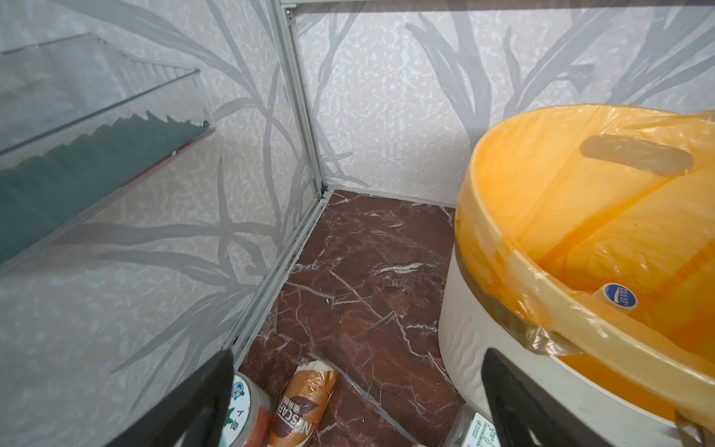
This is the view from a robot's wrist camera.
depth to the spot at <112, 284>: 29.8 cm
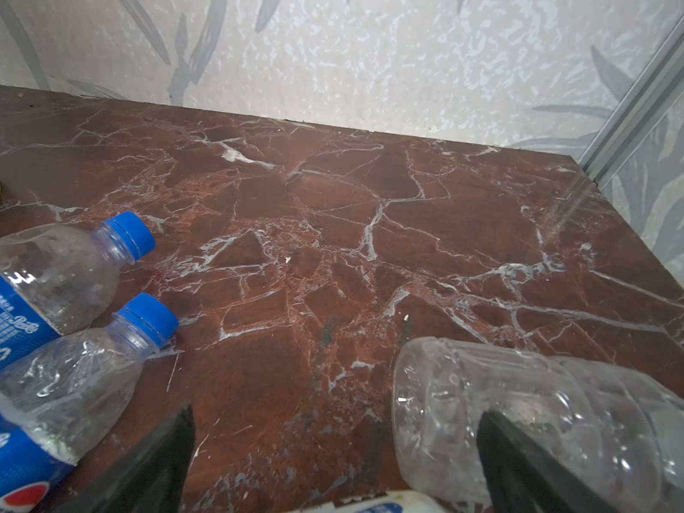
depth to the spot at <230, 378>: 17.0 cm
